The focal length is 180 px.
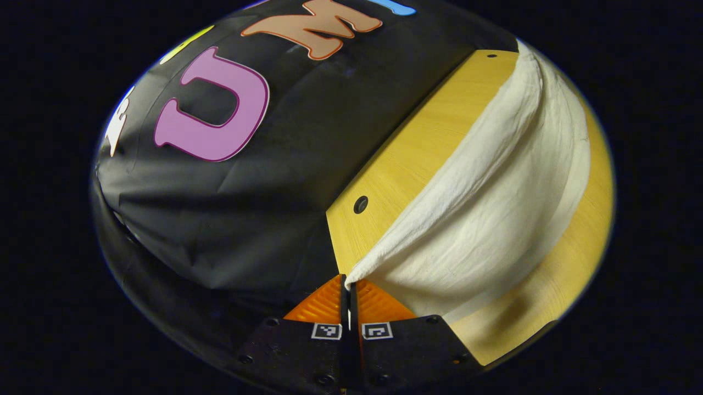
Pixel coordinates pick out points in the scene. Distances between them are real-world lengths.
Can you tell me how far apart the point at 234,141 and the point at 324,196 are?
1.051 feet

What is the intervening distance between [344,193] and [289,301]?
0.498 metres

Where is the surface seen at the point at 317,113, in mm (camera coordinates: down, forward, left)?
(-242, 376, 81)

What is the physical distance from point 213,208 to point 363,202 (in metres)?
0.420

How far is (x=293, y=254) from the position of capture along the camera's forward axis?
1.774 feet

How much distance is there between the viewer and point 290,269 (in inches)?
21.35

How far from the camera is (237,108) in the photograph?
0.284 m

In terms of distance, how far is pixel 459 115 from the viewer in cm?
31.4

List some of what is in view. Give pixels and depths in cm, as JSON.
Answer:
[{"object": "yellow wood-grain table", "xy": [417, 159], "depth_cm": 37.3}]

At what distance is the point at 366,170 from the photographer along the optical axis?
0.521 m

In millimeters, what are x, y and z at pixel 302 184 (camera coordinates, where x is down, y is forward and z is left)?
(-55, 480, 137)

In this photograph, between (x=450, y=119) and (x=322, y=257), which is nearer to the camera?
(x=450, y=119)

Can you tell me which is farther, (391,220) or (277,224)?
(277,224)

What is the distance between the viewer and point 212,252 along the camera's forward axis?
1.287 ft

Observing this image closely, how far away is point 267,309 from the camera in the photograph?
1.464 feet

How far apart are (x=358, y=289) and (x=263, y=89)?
445 mm

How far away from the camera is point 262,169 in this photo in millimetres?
405

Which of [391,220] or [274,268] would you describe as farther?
[274,268]
